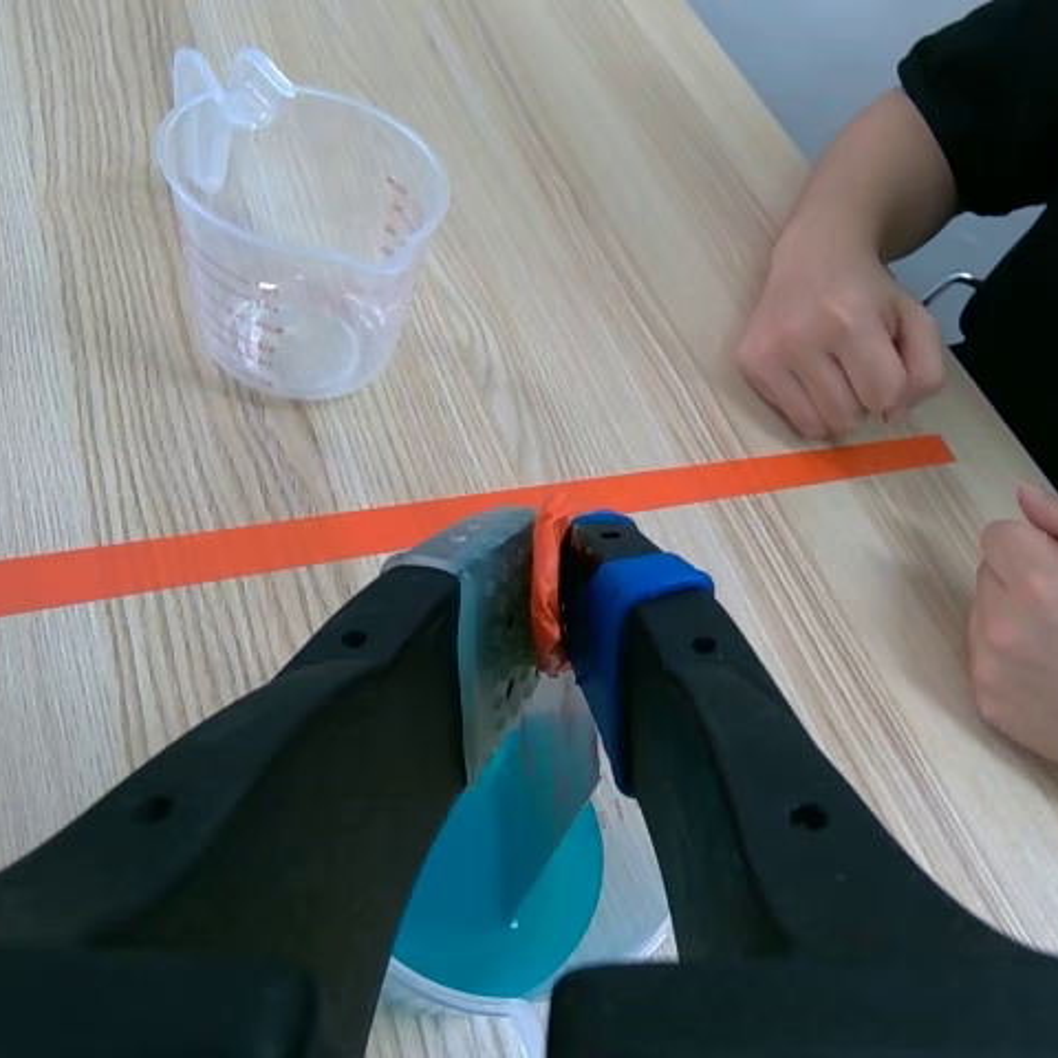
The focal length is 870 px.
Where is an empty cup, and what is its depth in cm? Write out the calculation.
Position in the image: (305, 221)
Opposite edges: (222, 371), (327, 90)
Size in pixels = sqrt((327 - 222)**2 + (371 - 90)**2) = 300 px
Actual size ~ 11.1 cm
Depth = focal length * actual size / size in pixels = 870 * 11.1 / 300 = 32.2 cm
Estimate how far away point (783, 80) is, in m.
0.834
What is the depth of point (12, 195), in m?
0.348
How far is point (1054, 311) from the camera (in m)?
0.523
